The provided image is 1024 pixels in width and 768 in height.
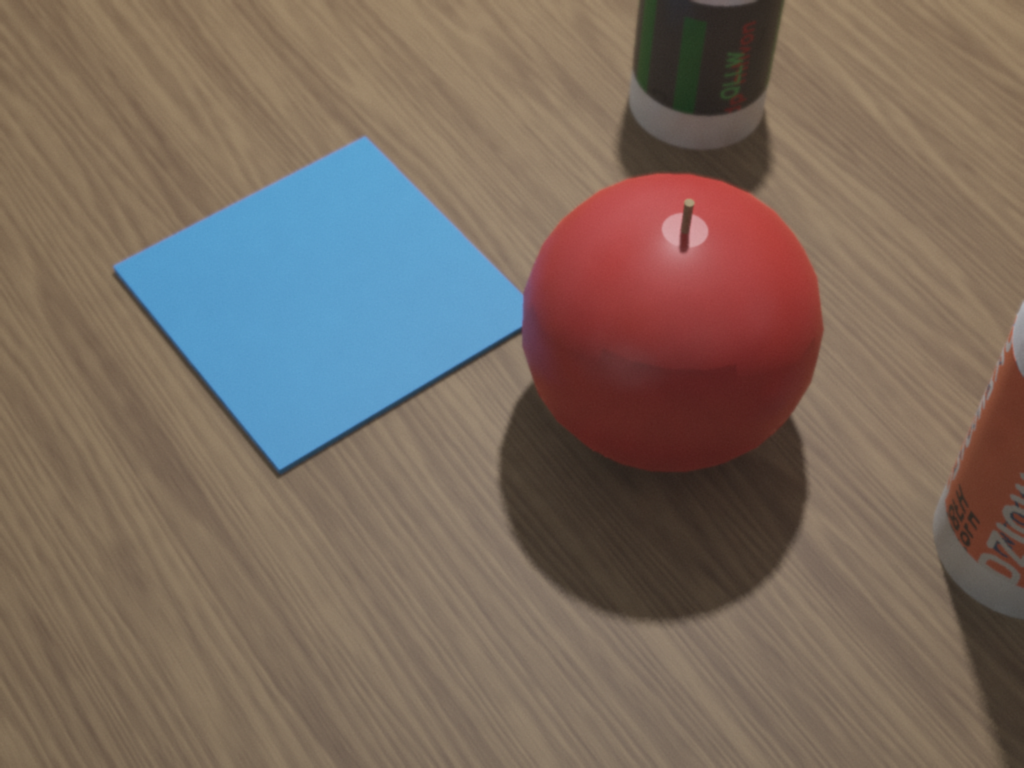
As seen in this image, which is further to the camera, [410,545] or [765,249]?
[410,545]

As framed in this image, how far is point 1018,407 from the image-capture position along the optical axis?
0.39 m

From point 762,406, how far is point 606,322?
1.82 inches

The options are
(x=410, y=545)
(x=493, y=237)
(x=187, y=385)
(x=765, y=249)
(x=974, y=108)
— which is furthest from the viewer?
(x=974, y=108)

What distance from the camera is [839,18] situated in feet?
1.89

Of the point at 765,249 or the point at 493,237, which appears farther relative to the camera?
the point at 493,237

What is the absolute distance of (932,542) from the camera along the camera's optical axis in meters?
0.45

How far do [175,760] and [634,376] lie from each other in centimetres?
14.9

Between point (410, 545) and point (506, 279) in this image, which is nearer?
point (410, 545)

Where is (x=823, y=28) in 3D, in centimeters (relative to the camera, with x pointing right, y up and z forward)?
(10.9, 12.4, 57.4)

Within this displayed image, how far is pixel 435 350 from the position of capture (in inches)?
19.01

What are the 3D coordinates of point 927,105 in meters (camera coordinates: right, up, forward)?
(0.140, 0.094, 0.552)

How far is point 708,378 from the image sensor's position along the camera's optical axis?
40.9 centimetres

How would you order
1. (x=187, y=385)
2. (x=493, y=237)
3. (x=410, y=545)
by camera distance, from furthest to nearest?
1. (x=493, y=237)
2. (x=187, y=385)
3. (x=410, y=545)

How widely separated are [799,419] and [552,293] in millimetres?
94

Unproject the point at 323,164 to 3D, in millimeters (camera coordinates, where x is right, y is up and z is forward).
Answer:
(-60, 70, 527)

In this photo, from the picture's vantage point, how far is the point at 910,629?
434 millimetres

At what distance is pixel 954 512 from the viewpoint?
431 millimetres

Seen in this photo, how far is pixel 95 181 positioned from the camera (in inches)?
20.63

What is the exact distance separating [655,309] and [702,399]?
0.084ft

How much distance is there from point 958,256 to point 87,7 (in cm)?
30.8

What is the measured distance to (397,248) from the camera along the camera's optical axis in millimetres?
506

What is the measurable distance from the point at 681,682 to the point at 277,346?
6.09 inches
